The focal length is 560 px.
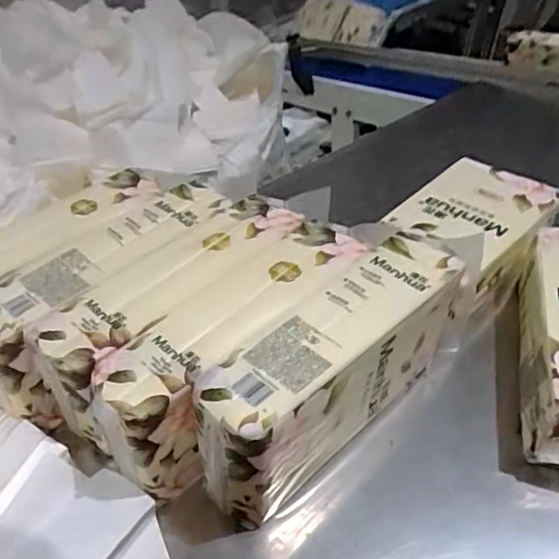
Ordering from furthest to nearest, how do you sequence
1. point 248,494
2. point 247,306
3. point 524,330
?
point 524,330
point 247,306
point 248,494

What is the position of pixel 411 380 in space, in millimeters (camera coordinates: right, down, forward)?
(154, 123, 665)

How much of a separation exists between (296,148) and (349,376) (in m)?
2.088

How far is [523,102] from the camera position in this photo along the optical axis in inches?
44.60

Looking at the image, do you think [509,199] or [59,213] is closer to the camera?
[59,213]

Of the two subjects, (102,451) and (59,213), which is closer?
(102,451)

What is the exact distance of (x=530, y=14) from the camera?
2.031 meters

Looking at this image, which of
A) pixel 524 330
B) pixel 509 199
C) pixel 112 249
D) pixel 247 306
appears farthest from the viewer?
pixel 509 199

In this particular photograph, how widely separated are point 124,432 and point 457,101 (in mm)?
902

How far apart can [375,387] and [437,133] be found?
640 millimetres

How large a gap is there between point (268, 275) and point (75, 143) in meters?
0.533

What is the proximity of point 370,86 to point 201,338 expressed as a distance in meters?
1.405

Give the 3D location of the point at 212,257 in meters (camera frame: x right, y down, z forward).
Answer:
(-0.074, -0.020, 0.623)

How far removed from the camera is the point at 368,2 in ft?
5.460

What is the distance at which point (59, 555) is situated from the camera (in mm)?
473

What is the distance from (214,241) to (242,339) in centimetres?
14.9

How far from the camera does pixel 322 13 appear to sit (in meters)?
1.676

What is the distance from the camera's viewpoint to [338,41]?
1.695 metres

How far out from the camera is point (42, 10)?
1.044 metres

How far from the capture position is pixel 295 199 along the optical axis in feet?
2.330

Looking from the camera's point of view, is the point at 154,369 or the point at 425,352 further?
the point at 425,352

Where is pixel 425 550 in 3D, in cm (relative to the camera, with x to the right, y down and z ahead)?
(14.5, 26.8, 52.8)

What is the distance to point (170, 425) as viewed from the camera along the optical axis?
496 mm
